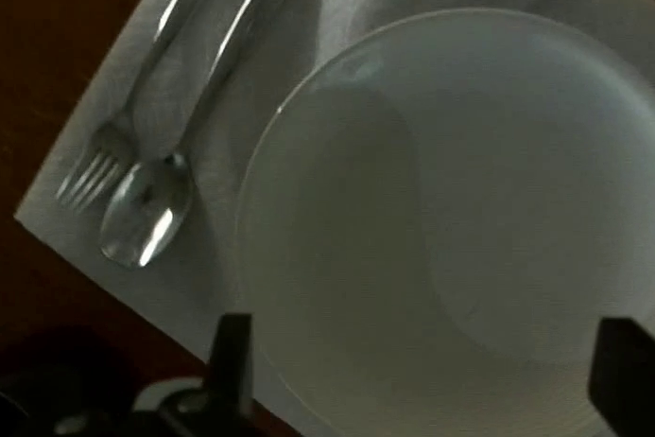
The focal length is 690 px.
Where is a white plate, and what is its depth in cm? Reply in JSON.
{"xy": [472, 199], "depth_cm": 34.8}
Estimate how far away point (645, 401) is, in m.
0.141
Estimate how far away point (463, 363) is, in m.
0.360
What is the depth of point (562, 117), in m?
0.328
